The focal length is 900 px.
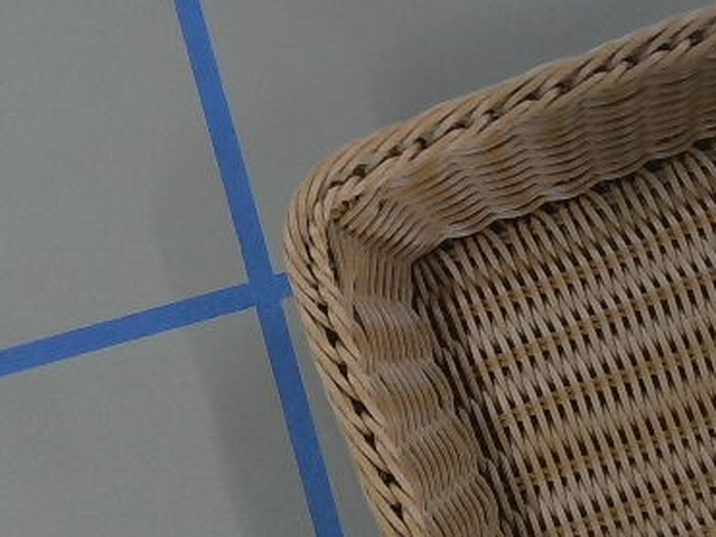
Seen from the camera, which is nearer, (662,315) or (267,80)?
(662,315)

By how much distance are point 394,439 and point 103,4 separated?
217mm

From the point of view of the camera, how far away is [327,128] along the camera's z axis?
14.23 inches

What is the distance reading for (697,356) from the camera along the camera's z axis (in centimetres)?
32.3

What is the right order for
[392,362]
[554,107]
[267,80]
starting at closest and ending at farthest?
1. [554,107]
2. [392,362]
3. [267,80]

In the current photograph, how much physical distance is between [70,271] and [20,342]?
0.034 m

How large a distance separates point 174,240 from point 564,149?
15.5 cm

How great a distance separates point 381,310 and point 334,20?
0.415 ft

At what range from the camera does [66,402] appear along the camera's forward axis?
0.356 m

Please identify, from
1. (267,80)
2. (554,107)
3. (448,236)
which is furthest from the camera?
(267,80)

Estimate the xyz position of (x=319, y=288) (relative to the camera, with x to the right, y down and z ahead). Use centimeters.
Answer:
(-1.2, 0.6, 28.4)

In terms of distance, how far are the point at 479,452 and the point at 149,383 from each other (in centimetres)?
13.1

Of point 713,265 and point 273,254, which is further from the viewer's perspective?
point 273,254

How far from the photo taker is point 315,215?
0.287 meters

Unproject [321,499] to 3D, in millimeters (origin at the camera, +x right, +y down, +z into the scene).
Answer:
(-14, 89, 342)

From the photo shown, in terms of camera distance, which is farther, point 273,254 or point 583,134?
point 273,254

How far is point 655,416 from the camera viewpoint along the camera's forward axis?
323 mm

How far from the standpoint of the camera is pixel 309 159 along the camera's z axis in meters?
0.360

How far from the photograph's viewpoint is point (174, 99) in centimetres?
36.8

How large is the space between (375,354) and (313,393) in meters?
0.058

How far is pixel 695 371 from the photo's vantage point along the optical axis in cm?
32.5

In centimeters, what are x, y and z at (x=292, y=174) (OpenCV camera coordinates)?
(-2.6, -3.7, 36.0)

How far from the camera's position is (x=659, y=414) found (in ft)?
1.062
